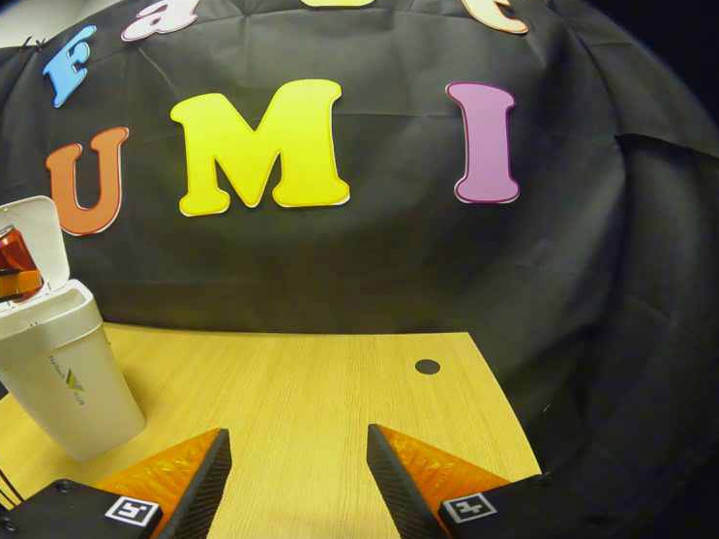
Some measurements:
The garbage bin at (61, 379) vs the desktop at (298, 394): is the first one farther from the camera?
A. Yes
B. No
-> B. No
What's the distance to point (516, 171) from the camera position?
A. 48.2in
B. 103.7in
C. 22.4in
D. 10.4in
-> C. 22.4in
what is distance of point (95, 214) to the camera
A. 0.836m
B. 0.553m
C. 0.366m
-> B. 0.553m
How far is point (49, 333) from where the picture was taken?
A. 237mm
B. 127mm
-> A. 237mm
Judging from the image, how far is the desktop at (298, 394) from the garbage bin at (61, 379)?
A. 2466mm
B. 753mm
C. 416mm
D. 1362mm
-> C. 416mm
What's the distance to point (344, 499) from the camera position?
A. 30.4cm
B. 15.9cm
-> A. 30.4cm
